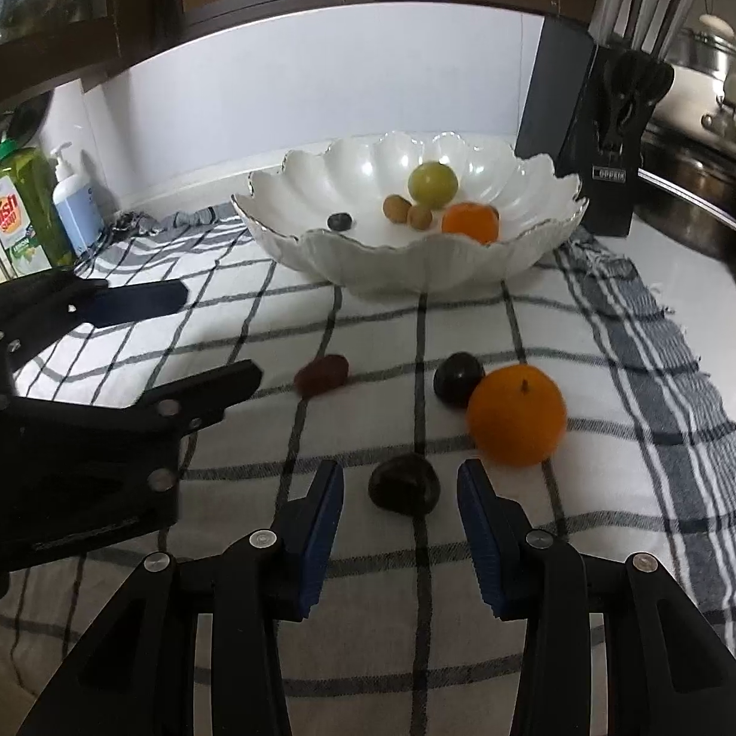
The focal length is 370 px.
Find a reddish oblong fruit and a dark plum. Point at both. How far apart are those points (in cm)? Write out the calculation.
Reddish oblong fruit: pixel (321, 375), depth ≈ 19.2 cm
Dark plum: pixel (458, 379), depth ≈ 17.7 cm
Gap in the image plane ≈ 6.9 cm
Depth gap = 19.2 − 17.7 = 1.5 cm
Total distance = √(gap in the image plane² + depth gap²) = √(6.9² + 1.5²) = 7.1 cm
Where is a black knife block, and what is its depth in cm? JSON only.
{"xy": [613, 139], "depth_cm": 25.0}
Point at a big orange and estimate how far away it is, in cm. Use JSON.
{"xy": [516, 415], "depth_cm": 14.5}
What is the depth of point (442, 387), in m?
0.18
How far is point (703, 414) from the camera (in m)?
0.17
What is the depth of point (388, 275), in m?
0.20
